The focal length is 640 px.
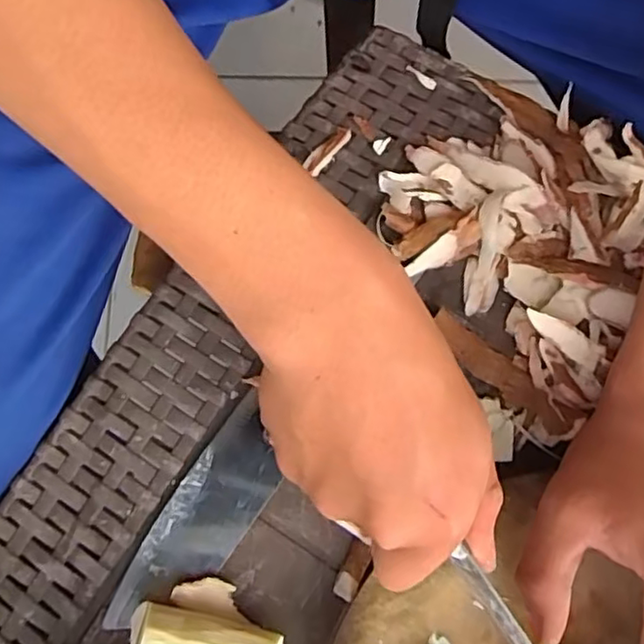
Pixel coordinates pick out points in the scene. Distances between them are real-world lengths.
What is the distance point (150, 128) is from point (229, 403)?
0.511 feet

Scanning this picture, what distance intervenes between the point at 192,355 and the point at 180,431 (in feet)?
0.120

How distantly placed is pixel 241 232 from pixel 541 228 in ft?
0.595

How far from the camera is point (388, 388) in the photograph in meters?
0.208

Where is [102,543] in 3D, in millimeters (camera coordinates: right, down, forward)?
(-98, 100, 293)

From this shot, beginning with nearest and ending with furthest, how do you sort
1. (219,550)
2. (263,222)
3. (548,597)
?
1. (263,222)
2. (548,597)
3. (219,550)

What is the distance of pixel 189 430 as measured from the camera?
1.000ft

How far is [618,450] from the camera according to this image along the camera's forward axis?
0.833 ft

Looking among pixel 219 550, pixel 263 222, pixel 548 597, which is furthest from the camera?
pixel 219 550

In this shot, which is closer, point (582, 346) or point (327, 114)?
point (582, 346)

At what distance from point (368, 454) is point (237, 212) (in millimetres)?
89

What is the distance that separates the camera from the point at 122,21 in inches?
7.12

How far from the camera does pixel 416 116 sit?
0.342 m

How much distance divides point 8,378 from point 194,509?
0.326 ft

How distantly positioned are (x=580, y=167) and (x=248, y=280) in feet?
0.676

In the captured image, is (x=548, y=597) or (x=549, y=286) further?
(x=549, y=286)

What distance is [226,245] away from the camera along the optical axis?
197 millimetres

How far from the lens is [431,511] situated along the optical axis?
217 millimetres

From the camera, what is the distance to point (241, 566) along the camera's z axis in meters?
0.292

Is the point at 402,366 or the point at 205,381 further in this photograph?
the point at 205,381

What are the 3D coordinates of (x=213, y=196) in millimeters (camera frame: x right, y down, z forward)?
(-32, -38, 192)

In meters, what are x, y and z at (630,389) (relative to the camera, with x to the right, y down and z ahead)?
(0.126, 0.028, 0.261)

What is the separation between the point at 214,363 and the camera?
0.313m
